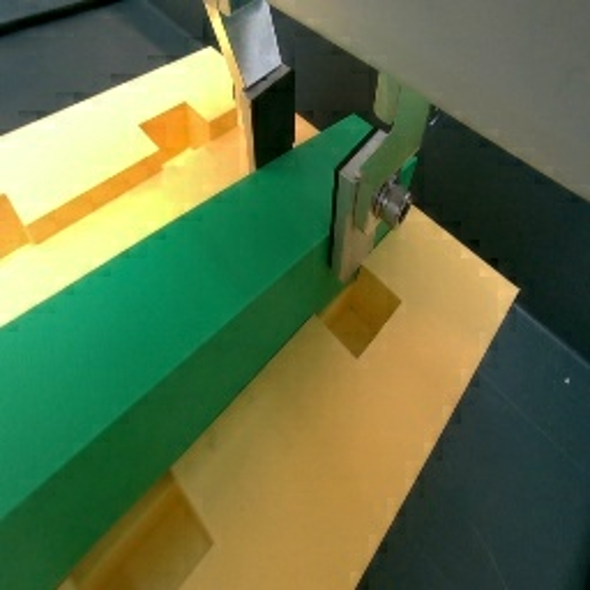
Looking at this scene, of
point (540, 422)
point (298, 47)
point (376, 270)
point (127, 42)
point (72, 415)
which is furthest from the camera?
point (127, 42)

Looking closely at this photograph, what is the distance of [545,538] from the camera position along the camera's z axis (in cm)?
16.5

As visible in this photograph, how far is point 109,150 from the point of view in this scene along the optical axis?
0.19 meters

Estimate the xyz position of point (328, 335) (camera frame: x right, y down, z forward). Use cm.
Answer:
(1.6, 1.2, 14.4)

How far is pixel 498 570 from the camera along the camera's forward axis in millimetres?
157

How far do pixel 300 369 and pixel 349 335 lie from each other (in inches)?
1.84

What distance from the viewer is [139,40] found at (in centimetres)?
36.5

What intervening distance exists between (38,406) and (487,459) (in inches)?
7.55

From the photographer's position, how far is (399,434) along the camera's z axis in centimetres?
12.6

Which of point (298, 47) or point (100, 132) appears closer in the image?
point (100, 132)

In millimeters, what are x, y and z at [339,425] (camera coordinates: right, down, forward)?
(18, 34, 126)

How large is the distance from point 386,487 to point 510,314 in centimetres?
16.1

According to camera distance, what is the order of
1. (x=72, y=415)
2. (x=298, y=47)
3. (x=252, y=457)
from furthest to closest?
1. (x=298, y=47)
2. (x=252, y=457)
3. (x=72, y=415)

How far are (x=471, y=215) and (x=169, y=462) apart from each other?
0.21 m

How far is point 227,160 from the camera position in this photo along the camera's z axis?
209mm

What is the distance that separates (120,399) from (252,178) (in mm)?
78

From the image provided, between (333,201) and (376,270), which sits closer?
(333,201)

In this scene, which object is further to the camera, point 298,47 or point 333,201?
point 298,47

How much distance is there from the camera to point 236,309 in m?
0.10

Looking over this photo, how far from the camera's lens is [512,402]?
0.648 feet

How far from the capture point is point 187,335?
9.7 centimetres

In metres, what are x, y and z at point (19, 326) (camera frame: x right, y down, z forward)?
(-0.070, 0.006, 0.092)

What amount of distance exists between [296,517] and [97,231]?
5.33 inches
